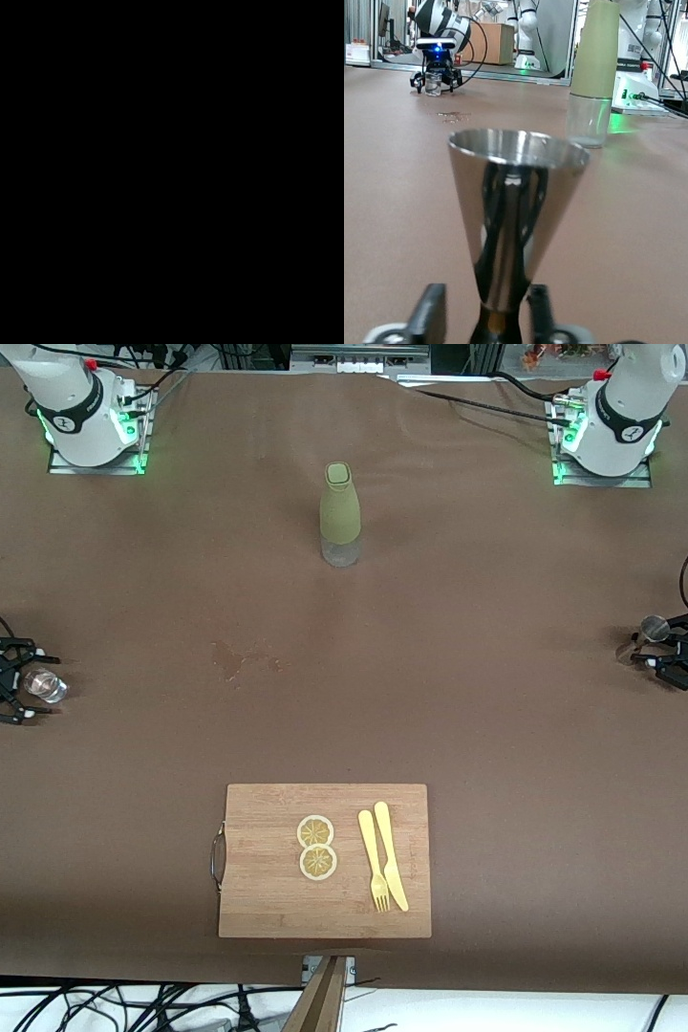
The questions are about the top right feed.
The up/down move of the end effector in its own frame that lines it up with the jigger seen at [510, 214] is 2.0 in up.
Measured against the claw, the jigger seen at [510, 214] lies right.
